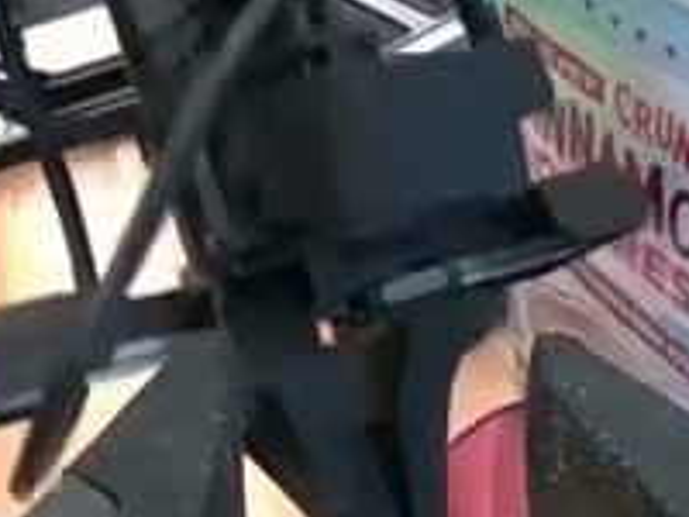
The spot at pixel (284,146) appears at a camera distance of 22.8 centimeters.
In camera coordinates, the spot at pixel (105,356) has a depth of 23.6 centimeters.
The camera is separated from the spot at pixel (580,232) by 29.1 centimeters.
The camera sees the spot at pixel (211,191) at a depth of 24.4 centimeters.
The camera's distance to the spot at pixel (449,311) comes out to 26.8 centimeters.
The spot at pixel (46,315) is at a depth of 23.8 centimeters.
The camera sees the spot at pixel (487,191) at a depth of 23.5 centimeters.
